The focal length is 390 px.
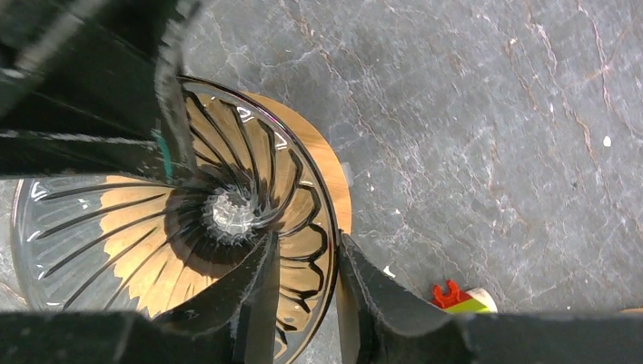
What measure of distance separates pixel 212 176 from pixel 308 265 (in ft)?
0.212

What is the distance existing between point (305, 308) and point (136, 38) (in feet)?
0.360

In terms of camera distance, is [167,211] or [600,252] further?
[600,252]

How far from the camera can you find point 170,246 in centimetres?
18.3

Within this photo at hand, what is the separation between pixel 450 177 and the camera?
0.300 metres

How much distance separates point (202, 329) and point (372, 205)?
23.8cm

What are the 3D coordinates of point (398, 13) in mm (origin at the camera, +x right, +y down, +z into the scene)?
(55, -122, 290)

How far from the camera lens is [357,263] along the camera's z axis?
0.109 m

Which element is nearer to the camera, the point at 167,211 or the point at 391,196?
the point at 167,211

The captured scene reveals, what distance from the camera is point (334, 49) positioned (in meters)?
0.285

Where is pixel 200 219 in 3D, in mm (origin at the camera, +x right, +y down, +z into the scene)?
(-60, 18, 191)

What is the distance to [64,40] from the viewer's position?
0.070 meters

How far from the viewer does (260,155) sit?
0.174 metres

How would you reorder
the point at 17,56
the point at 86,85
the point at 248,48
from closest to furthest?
the point at 17,56
the point at 86,85
the point at 248,48

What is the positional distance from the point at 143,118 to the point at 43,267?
0.078 metres

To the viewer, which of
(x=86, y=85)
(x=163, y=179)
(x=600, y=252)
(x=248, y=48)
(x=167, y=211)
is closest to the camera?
(x=86, y=85)

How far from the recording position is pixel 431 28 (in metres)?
0.293

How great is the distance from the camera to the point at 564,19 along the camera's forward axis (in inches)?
12.07

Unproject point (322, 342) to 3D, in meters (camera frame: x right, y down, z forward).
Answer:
(0.001, 0.122, 0.292)

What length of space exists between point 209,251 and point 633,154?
33.6 centimetres

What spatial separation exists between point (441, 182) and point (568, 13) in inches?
6.37

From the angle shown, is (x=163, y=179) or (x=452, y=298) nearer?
(x=163, y=179)

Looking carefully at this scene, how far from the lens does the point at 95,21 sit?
0.073 meters
